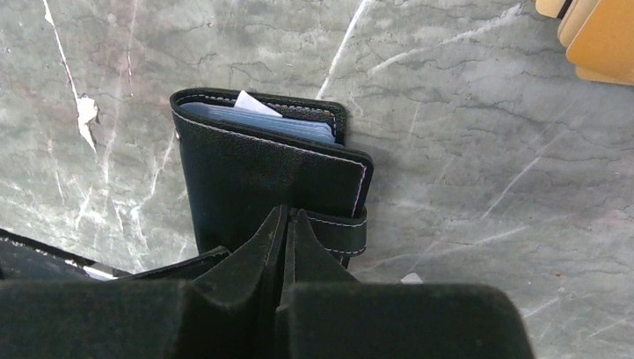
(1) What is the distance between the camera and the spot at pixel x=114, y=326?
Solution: 3.1 centimeters
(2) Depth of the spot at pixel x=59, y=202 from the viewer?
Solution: 23.6 centimeters
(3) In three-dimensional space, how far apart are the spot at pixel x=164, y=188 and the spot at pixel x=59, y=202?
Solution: 9.3 centimeters
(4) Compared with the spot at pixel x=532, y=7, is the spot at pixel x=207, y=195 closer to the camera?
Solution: Nope
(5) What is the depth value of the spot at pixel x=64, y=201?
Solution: 23.4 centimeters
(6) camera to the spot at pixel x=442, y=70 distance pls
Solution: 12.3 centimeters
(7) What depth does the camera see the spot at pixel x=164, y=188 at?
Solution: 19.7 centimeters
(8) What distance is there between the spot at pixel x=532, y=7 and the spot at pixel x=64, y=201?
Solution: 26.2 centimeters
